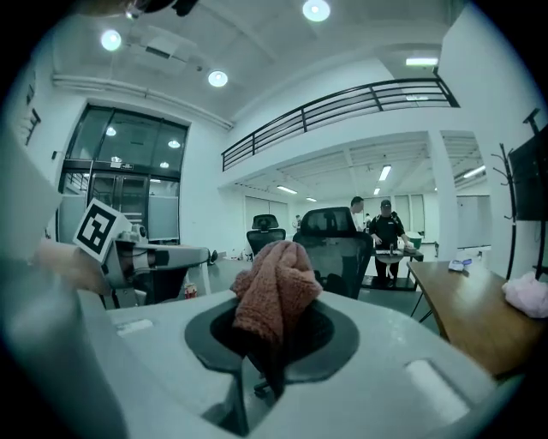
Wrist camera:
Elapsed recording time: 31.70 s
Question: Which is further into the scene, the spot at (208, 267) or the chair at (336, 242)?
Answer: the spot at (208, 267)

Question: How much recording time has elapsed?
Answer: The elapsed recording time is 31.70 s.

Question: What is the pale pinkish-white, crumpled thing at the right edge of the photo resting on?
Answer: It is resting on the brown wooden table.

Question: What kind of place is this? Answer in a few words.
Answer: A large indoor workspace

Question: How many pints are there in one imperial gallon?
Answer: There are 8 pints in one imperial gallon.

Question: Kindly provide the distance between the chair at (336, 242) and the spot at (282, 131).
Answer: 2.95 metres

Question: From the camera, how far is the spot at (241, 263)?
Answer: 3.39 metres

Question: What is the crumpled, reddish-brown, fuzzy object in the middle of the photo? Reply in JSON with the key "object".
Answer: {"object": "cloth"}

